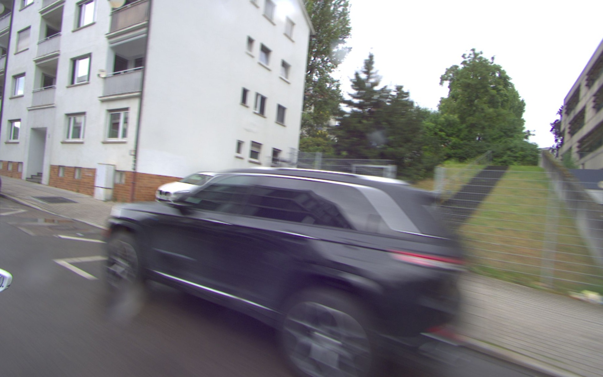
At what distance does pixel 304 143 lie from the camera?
2955 centimetres

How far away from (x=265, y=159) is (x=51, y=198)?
10563mm

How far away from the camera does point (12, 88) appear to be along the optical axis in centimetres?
1992

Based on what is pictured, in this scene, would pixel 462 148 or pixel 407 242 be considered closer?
pixel 407 242

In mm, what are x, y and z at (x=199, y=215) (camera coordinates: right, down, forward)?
(-1126, 191, 3372)

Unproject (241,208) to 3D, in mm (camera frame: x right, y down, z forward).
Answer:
(-639, 114, 3232)

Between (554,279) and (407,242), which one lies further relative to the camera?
(554,279)

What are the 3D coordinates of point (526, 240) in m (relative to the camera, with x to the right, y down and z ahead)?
(7.11, 1.32, 9.88)

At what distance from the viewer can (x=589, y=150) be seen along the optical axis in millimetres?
35171

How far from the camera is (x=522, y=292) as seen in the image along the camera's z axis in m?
6.49

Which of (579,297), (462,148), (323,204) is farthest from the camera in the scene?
(462,148)

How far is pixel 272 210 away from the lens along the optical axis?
2959 millimetres

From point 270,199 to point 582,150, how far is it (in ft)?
152

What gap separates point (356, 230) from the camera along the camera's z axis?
2.51 meters

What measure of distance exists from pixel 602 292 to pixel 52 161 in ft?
72.8

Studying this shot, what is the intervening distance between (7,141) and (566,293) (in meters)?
28.6

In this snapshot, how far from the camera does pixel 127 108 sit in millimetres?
13053

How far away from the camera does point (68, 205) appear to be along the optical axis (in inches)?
425

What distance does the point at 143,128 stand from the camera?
12.4 m

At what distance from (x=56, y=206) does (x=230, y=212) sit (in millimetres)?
10616

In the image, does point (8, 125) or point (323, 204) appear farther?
point (8, 125)

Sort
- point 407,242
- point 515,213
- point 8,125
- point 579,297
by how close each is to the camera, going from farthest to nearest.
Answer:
1. point 8,125
2. point 515,213
3. point 579,297
4. point 407,242

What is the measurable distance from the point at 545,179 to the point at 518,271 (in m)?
11.5
